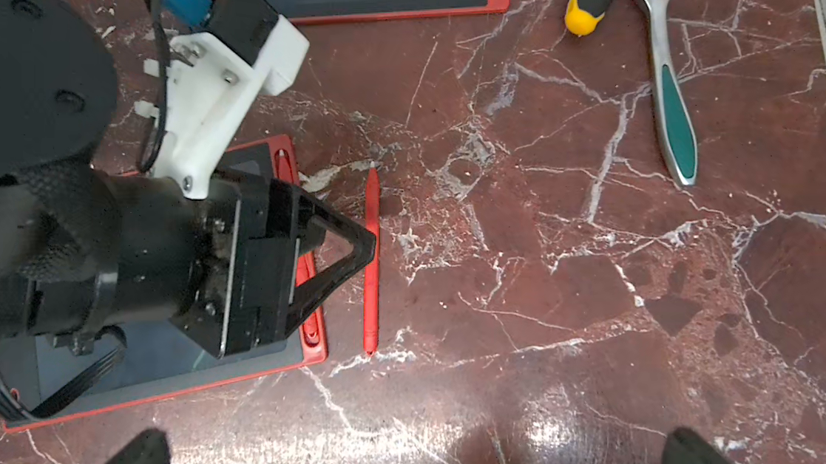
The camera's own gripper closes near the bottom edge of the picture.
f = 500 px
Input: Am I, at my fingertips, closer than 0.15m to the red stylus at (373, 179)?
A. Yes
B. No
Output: B
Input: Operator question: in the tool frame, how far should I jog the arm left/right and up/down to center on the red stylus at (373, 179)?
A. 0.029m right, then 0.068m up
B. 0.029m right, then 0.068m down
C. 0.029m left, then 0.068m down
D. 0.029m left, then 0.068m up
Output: C
